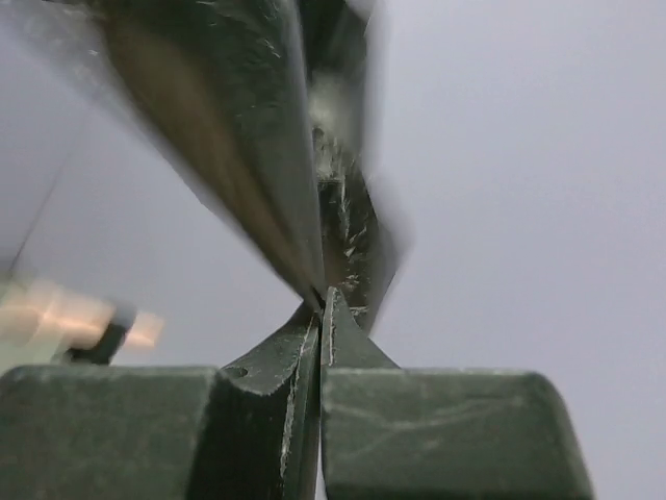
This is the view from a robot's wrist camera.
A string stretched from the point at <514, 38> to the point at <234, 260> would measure 0.548 m.
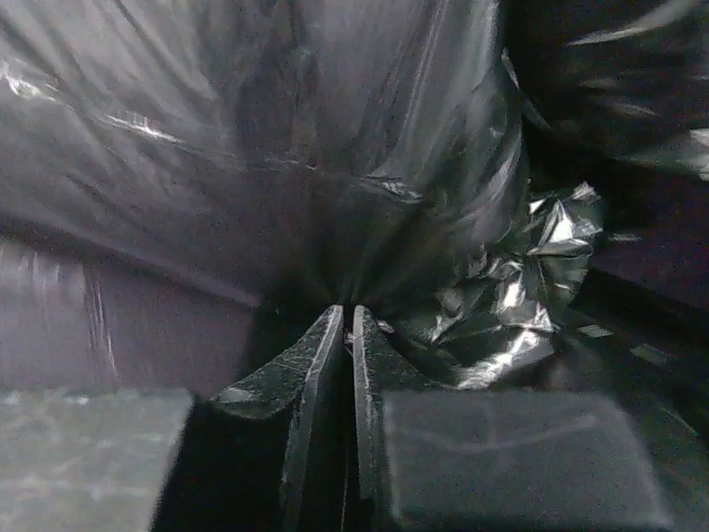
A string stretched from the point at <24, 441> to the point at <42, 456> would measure 0.002 m.
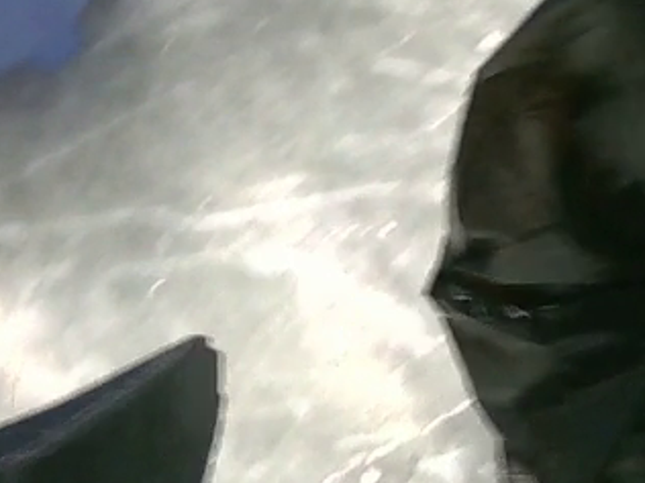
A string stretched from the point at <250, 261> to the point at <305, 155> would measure 0.066 m.
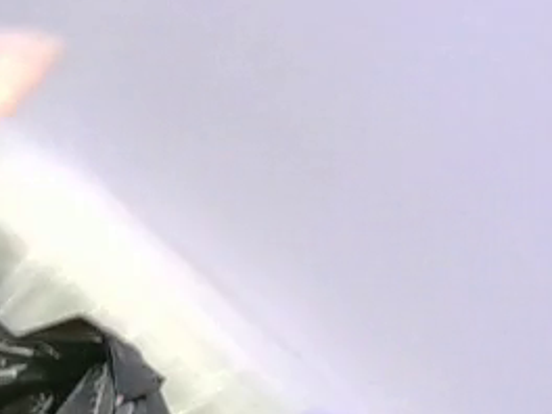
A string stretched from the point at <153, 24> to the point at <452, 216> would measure 0.261 m.
